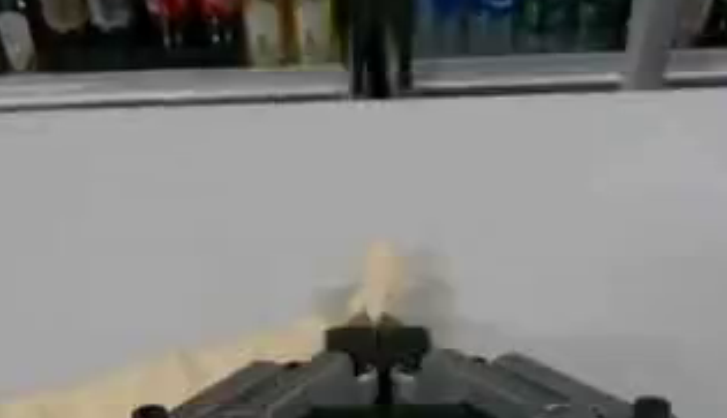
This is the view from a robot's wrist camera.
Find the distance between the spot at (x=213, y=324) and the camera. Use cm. Close to 22.9 cm.
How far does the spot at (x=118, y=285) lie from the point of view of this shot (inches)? The camera is 9.5 in from the spot at (x=118, y=285).
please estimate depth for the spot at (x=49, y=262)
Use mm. The camera is 250 mm from the spot at (x=49, y=262).
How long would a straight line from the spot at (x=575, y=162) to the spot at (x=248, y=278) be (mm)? Around 131 mm, point to point.
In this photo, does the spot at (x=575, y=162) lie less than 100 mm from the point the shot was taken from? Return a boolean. false
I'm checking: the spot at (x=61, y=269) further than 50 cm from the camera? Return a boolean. false
